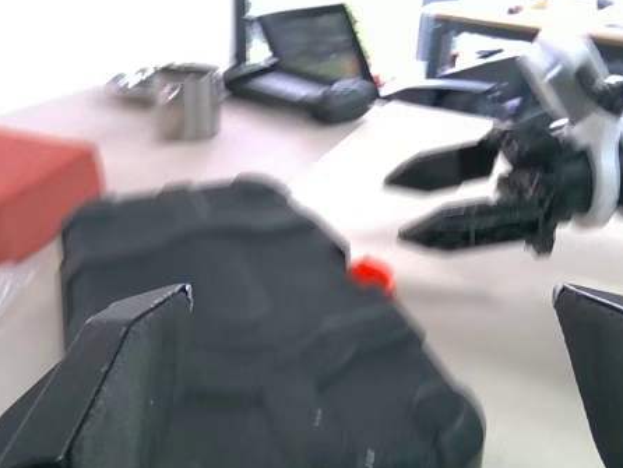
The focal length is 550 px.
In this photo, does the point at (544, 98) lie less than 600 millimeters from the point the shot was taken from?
yes

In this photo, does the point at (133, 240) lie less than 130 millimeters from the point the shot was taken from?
no

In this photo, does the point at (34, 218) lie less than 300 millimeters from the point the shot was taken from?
no

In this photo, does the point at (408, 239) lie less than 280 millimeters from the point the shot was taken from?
no

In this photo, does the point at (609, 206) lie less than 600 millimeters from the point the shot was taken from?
yes

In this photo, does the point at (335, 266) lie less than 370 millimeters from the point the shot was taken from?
yes

